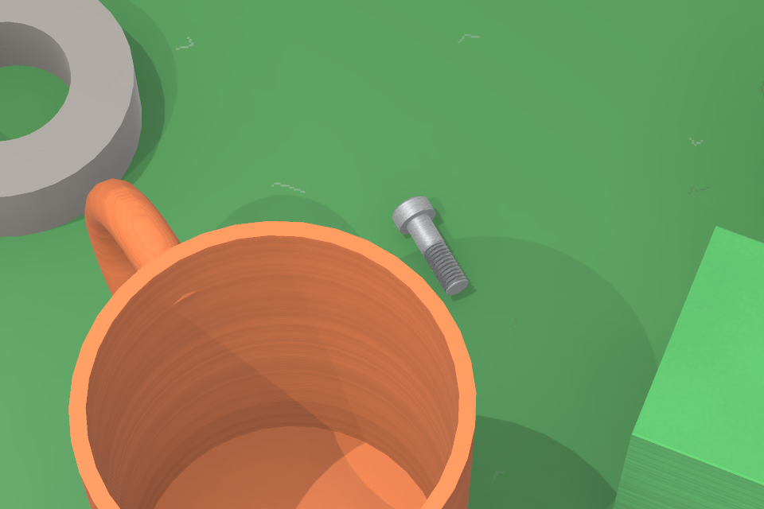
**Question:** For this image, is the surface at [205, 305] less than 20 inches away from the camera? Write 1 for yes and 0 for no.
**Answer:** 1

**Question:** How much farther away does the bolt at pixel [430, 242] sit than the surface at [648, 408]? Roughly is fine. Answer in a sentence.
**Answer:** My estimate is 3 inches.

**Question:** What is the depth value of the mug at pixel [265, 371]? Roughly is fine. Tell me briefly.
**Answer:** Looks like 18 inches.

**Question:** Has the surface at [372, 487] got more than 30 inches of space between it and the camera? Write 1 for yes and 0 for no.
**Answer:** 0

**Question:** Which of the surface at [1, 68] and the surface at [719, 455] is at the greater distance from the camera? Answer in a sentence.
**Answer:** I'd go with the surface at [1, 68].

